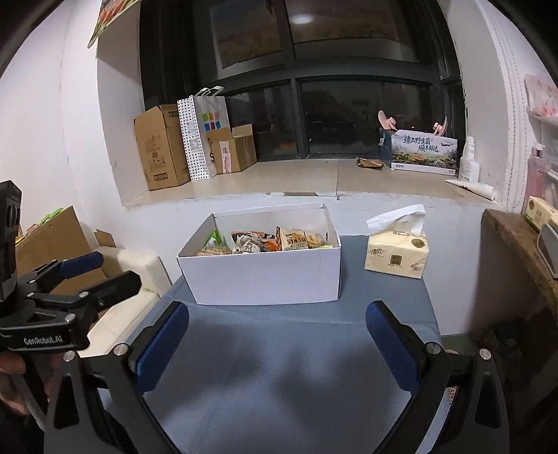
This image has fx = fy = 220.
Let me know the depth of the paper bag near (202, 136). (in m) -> 0.827
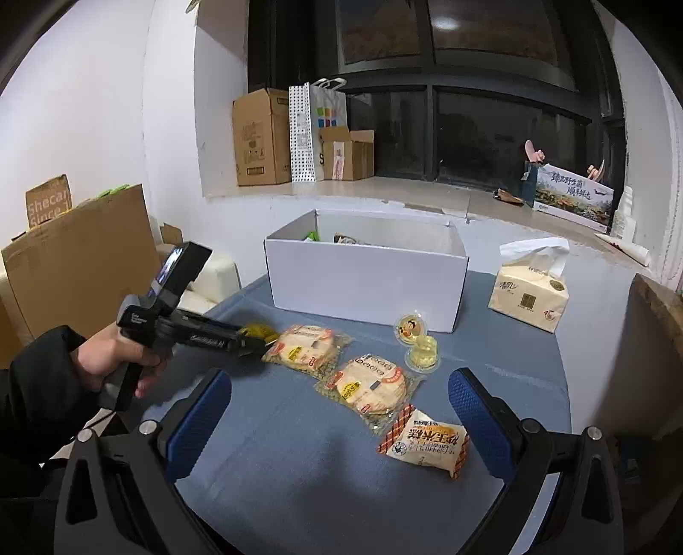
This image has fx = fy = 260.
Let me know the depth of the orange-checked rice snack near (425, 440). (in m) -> 0.201
